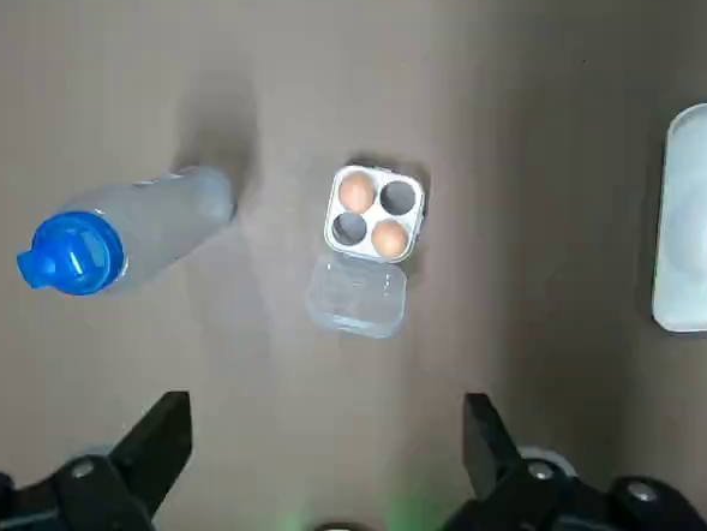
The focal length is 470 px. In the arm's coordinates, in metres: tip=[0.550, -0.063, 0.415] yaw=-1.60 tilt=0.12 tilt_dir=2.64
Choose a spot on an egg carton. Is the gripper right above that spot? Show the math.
Egg carton: at (376, 212)
Spot straight below the gripper: (371, 215)
Offset right in the image ≈ 0.006 m
Offset up in the image ≈ 0.005 m
Image right, in the arm's axes = (cos(yaw), sin(yaw)) = (cos(-1.60), sin(-1.60)) = (-0.029, -1.000)
Image up, in the arm's axes = (-sin(yaw), cos(yaw)) = (1.000, -0.029)
Move = offset right × image right + offset up × image up = 0.006 × (-0.029, -1.000) + 0.005 × (1.000, -0.029) = (0.005, -0.006) m
Goal = tip + move = (0.550, -0.063) + (0.005, -0.006) = (0.555, -0.069) m
Length of the move = √(0.005² + (-0.006)²) = 0.008 m
Lined up (within 0.02 m)? 0.008 < 0.02, so yes
